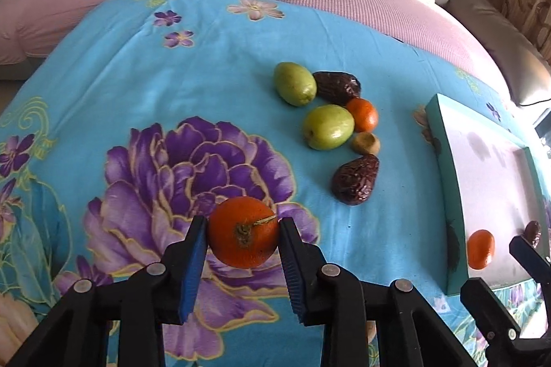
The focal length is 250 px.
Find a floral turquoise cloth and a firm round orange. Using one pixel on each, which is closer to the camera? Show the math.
Floral turquoise cloth: pixel (155, 115), depth ≈ 21.7 cm
Firm round orange: pixel (243, 227), depth ≈ 10.5 cm
Comparison: 10.5 < 21.7
Closer: firm round orange
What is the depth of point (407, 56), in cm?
31.8
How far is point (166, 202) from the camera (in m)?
0.17
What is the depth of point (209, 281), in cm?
15.1
